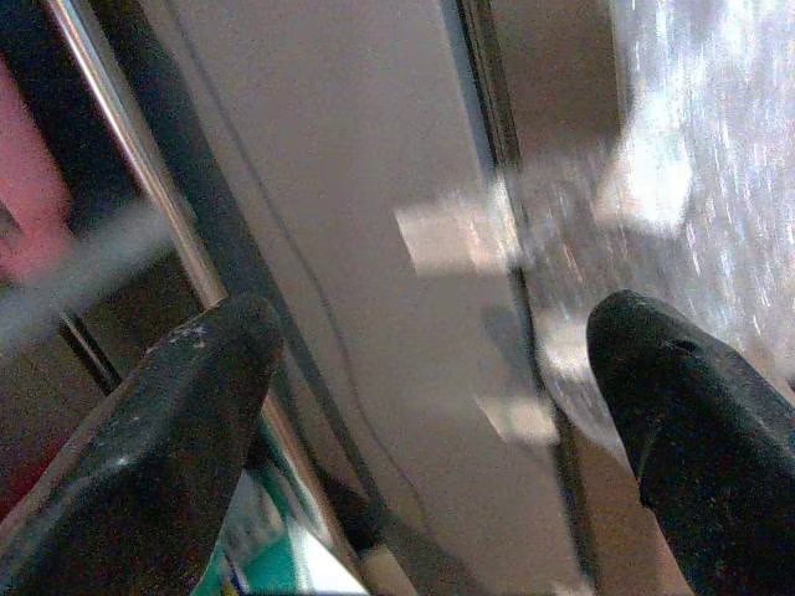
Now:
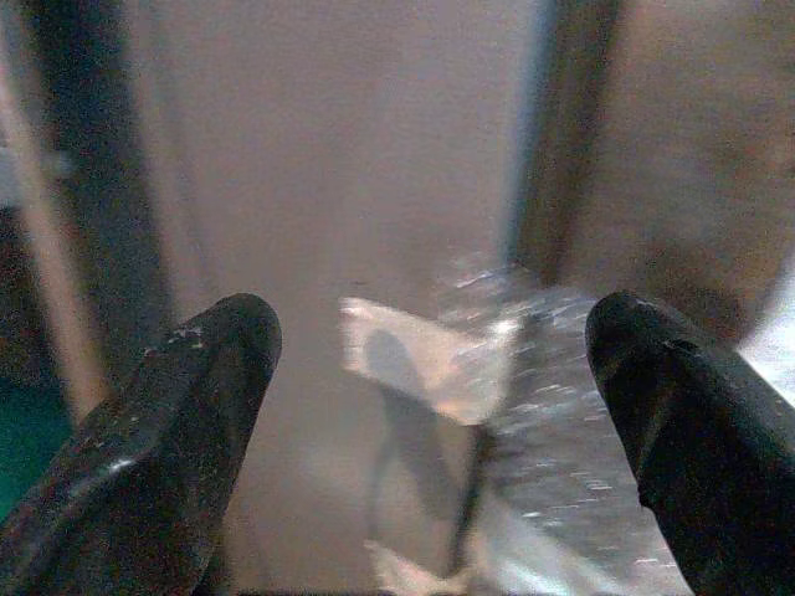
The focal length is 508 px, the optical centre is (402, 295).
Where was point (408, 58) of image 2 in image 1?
[328, 81]
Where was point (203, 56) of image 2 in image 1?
[204, 132]
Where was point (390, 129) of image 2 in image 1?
[336, 127]
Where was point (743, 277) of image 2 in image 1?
[554, 124]
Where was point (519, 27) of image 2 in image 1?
[380, 40]
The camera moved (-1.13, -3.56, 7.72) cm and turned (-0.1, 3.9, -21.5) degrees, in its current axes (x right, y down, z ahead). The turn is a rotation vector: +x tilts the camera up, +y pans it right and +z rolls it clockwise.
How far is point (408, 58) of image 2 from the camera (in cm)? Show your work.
Same point in image 1: (328, 81)
Lens distortion: small
Without the rotation = (328, 81) rotated by (0.1, -3.9, 21.5) degrees = (378, 60)
Parallax in x = 378 - 408 = -30 px
Pixels from centre = 378 - 402 = -24 px
Depth = (focal length * move right - pixels from centre * move ahead) / parallax = (508 * (-1.13) - (-24) * 7.72) / (-30) = (-574.04 - (-185.28)) / (-30) = -388.76 / (-30) = 13.0 cm
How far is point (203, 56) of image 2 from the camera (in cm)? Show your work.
Same point in image 1: (204, 132)
Lens distortion: small
Without the rotation = (204, 132) rotated by (0.1, -3.9, 21.5) degrees = (240, 58)
Parallax in x = 240 - 203 = 37 px
Pixels from centre = 240 - 402 = -162 px
Depth = (focal length * move right - pixels from centre * move ahead) / parallax = (508 * (-1.13) - (-162) * 7.72) / 37 = (-574.04 - (-1250.64)) / 37 = 676.6 / 37 = 18.3 cm
